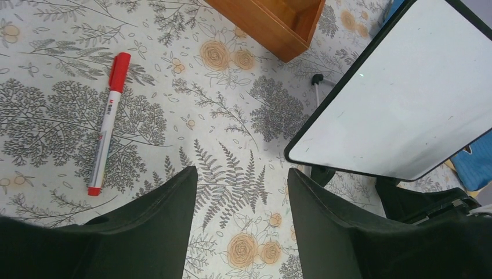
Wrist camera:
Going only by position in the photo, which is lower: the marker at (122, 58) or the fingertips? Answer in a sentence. In the photo, the fingertips appear lower than the marker at (122, 58).
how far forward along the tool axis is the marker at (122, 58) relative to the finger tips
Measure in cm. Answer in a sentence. The approach depth from the fingertips to the marker at (122, 58) is about 13.9 centimetres.
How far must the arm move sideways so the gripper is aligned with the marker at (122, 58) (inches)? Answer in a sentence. To line the gripper up with the marker at (122, 58), it needs to move 4.8 inches to the left.
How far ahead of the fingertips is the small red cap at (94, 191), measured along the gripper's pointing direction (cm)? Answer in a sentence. Ignoring sideways offset, the small red cap at (94, 191) is ahead of the fingertips along the gripper's pointing direction by 2.6 centimetres.
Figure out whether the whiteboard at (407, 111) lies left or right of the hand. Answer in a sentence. With respect to the fingers, the whiteboard at (407, 111) is located on the right.
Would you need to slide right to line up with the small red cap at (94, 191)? no
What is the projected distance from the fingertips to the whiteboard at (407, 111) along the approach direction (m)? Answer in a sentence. Moving straight along its axis, the tool tip reaches the level of the whiteboard at (407, 111) after 0.120 metres.
